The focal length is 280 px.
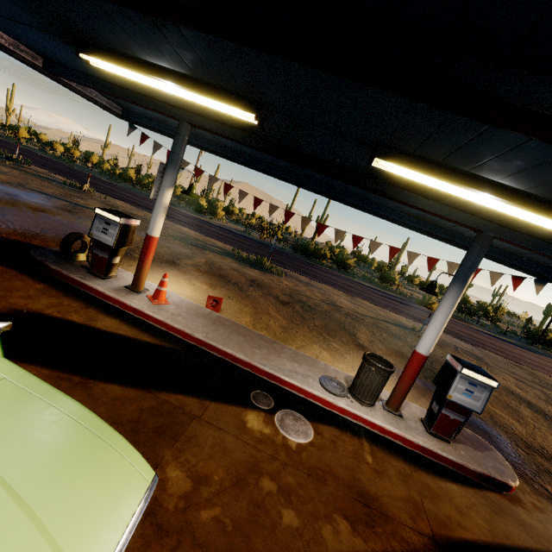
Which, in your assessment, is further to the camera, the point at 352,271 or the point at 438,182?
the point at 352,271

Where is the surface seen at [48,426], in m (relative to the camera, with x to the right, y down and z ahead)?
(-1.66, 1.10, 2.01)

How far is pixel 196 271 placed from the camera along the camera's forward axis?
10.0 meters

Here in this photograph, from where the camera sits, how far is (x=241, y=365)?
5500 mm

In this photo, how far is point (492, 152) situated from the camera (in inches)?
104

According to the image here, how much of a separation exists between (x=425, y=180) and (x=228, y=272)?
880 cm

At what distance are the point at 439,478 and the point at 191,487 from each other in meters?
4.15

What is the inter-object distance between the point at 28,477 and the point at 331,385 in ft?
15.8

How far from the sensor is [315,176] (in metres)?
7.09

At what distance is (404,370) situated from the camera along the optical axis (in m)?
5.61

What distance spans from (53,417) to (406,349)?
1073cm

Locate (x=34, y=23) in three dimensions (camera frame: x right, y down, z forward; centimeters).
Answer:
(-363, -380, 416)

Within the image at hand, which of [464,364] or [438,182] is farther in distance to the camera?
[464,364]

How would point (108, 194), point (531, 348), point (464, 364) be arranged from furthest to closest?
point (531, 348), point (108, 194), point (464, 364)

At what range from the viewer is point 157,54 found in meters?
3.51

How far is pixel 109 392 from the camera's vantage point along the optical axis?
12.2 ft

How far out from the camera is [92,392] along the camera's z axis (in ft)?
11.9

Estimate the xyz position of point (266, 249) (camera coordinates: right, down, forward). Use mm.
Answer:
(-720, -2091, 21938)

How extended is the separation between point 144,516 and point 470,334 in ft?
70.1

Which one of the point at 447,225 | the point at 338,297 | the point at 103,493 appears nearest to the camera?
the point at 103,493

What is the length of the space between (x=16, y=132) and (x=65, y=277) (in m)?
54.5

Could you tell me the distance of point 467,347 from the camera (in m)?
14.3
